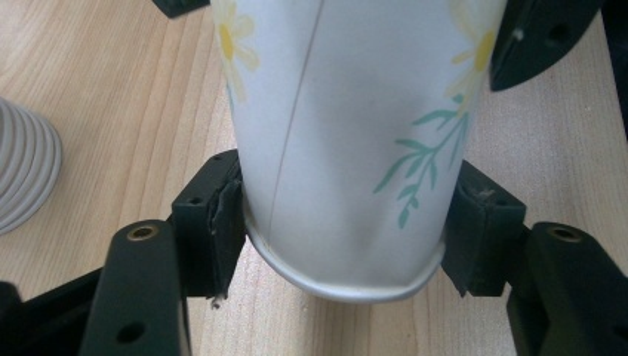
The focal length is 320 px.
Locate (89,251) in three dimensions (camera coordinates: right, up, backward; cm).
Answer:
(-10.9, -3.5, -15.5)

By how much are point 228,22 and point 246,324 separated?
0.125 metres

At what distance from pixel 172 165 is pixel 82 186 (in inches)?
1.96

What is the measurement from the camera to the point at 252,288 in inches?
5.52

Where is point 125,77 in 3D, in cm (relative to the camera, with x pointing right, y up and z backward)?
(-10.8, 5.7, -18.3)

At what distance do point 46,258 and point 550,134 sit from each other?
0.245 metres

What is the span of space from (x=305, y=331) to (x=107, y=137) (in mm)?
144

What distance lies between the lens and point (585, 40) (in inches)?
6.09

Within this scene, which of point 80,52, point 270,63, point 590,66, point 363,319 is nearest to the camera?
point 270,63

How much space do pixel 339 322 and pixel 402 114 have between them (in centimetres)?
11.1

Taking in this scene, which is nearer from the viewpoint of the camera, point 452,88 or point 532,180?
point 452,88

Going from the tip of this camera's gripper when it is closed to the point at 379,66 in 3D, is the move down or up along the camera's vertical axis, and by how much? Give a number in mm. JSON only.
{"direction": "up", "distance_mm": 16}

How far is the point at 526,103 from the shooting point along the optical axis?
15.0cm

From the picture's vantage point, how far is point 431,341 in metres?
0.126

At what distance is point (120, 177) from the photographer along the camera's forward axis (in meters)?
0.164

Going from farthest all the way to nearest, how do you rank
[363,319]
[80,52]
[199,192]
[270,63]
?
1. [80,52]
2. [363,319]
3. [199,192]
4. [270,63]

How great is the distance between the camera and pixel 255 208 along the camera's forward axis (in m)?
0.062

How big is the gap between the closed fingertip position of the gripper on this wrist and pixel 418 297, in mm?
60

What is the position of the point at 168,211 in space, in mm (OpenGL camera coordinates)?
(-71, -16, -155)

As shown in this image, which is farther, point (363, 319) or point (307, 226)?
point (363, 319)

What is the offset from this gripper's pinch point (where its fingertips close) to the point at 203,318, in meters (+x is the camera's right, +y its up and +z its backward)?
(-0.058, -0.059, -0.027)

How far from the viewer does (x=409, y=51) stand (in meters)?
0.040

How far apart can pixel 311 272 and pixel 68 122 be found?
187mm

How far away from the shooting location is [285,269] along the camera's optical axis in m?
0.064

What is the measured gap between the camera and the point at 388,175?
49mm

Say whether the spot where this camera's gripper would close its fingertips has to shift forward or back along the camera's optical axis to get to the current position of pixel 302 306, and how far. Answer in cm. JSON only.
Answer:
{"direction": "forward", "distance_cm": 2.4}

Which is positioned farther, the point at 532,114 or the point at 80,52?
the point at 80,52
